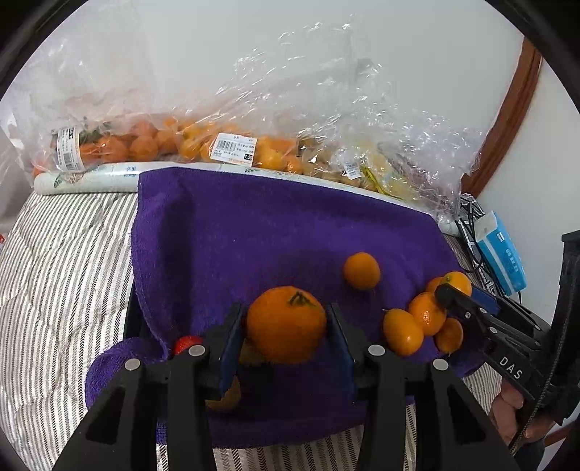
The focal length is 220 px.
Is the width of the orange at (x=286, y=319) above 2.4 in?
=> No
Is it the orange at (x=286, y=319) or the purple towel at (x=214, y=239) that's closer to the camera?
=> The orange
